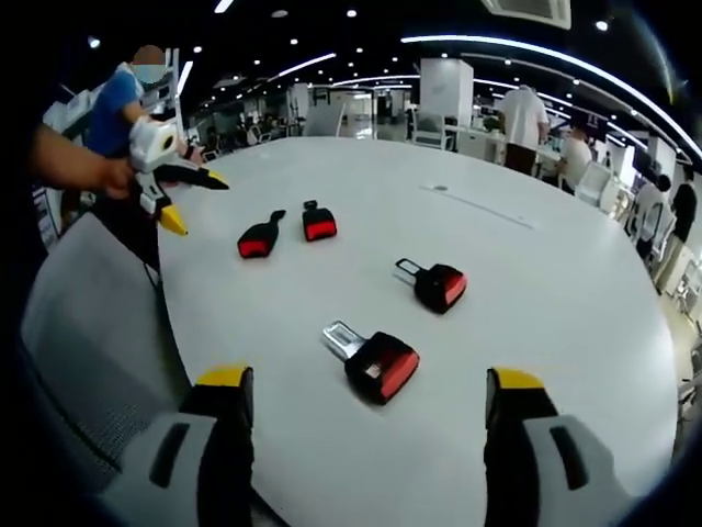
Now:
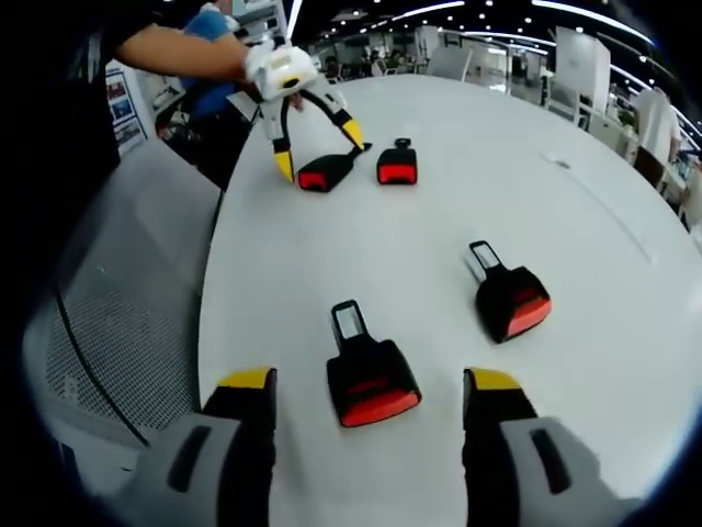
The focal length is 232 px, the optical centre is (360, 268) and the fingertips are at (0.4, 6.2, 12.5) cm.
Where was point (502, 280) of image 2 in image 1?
[428, 275]
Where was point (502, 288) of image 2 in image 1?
[430, 279]
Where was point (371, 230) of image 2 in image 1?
[318, 275]
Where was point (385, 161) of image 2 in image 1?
[308, 222]
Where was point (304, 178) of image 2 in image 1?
[245, 247]
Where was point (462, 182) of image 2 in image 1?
[370, 225]
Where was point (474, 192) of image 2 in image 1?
[382, 229]
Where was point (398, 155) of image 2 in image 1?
[315, 215]
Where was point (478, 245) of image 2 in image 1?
[402, 262]
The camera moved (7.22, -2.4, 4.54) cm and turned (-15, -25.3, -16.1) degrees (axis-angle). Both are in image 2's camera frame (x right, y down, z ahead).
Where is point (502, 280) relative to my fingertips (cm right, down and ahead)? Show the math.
In image 1: (428, 275)
Lens distortion: too large to triangulate
Depth by eye ~ 14.4 cm
Right of the camera ~ 10.2 cm
Down from the camera ~ 0.9 cm
Offset = (right, down, depth) - fingertips = (10.2, 0.9, 14.4) - (0.4, 6.2, 12.5) = (9.8, -5.3, 1.9) cm
If I closed now, would that point be between the fingertips? no
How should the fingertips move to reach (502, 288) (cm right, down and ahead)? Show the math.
In image 1: (430, 279)
Lens distortion: too large to triangulate
Depth by eye ~ 14.0 cm
Right of the camera ~ 10.0 cm
Down from the camera ~ 1.4 cm
Offset = (right, down, depth) - fingertips = (10.0, 1.4, 14.0) - (0.4, 6.2, 12.5) = (9.6, -4.8, 1.5) cm
If I closed now, would that point be between the fingertips? no
